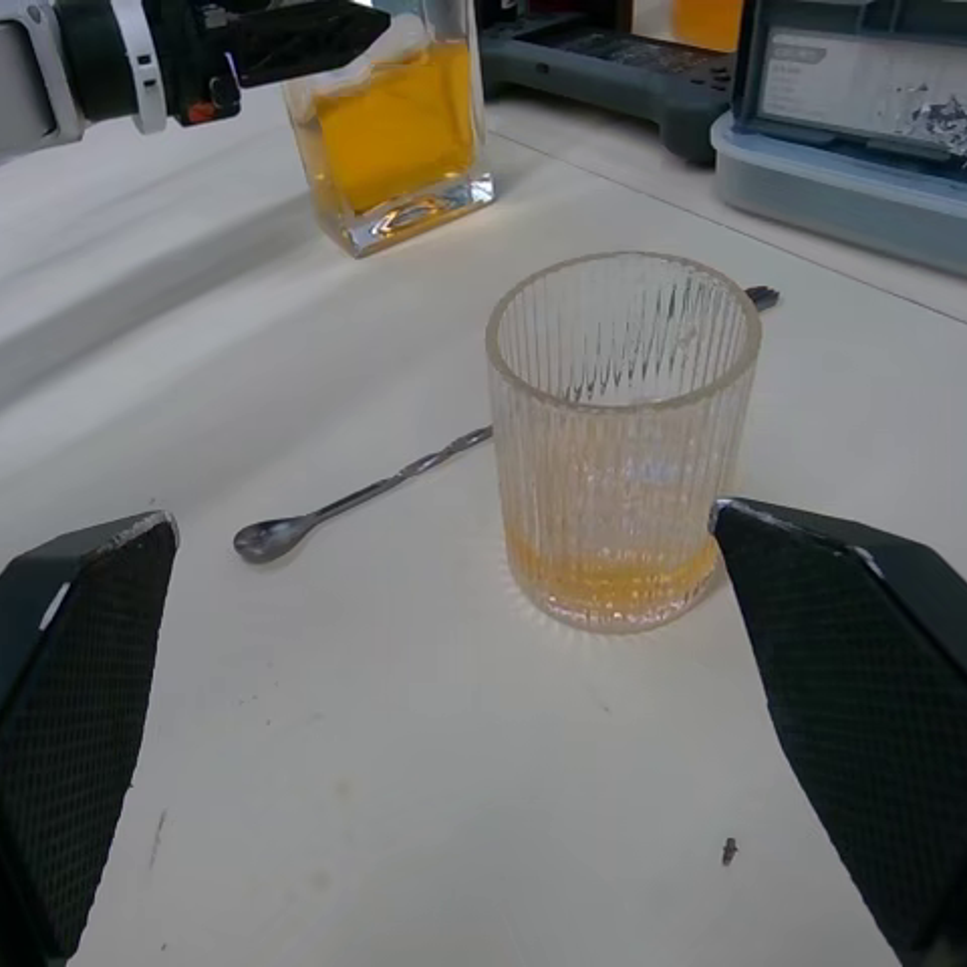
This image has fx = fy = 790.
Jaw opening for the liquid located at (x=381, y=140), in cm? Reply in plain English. Maybe 8.8 centimetres.
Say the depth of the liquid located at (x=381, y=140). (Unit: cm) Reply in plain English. Roughly 38.9 centimetres from the viewpoint.
